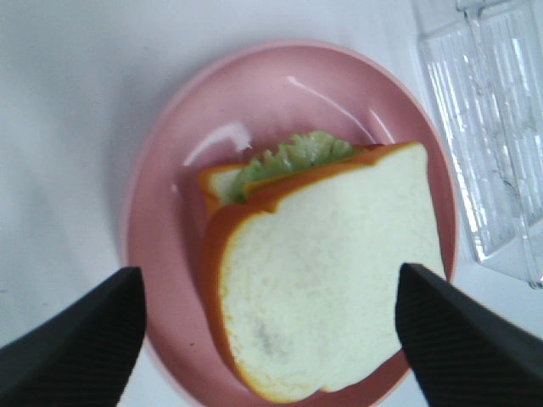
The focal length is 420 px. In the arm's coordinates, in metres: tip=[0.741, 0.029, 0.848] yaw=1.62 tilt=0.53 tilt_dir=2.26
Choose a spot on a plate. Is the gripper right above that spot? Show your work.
Plate: pixel (272, 91)
Where the gripper would land: (176, 234)
Offset right in the picture ≈ 0.054 m
Offset up in the picture ≈ 0.078 m
Picture right, in the arm's axes = (cos(yaw), sin(yaw)) = (cos(1.62), sin(1.62)) = (-0.049, 0.999)
Picture up, in the arm's axes = (-sin(yaw), cos(yaw)) = (-0.999, -0.049)
Move = offset right × picture right + offset up × picture up = 0.054 × (-0.049, 0.999) + 0.078 × (-0.999, -0.049) = (-0.081, 0.050) m
Target = tip + move = (0.741, 0.029) + (-0.081, 0.050) = (0.660, 0.079) m
Distance to move = √((-0.081)² + 0.050²) = 0.095 m
Lined up (within 0.02 m)? 0.095 ≥ 0.02, so no
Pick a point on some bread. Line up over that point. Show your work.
Bread: pixel (302, 260)
Where the gripper would land: (176, 234)
Offset right in the picture ≈ 0.048 m
Offset up in the picture ≈ -0.007 m
Picture right, in the arm's axes = (cos(yaw), sin(yaw)) = (cos(1.62), sin(1.62)) = (-0.049, 0.999)
Picture up, in the arm's axes = (-sin(yaw), cos(yaw)) = (-0.999, -0.049)
Move = offset right × picture right + offset up × picture up = 0.048 × (-0.049, 0.999) + (-0.007) × (-0.999, -0.049) = (0.005, 0.048) m
Target = tip + move = (0.741, 0.029) + (0.005, 0.048) = (0.746, 0.077) m
Distance to move = √(0.005² + 0.048²) = 0.048 m
Lined up before moving (within 0.02 m)? 0.048 ≥ 0.02, so no
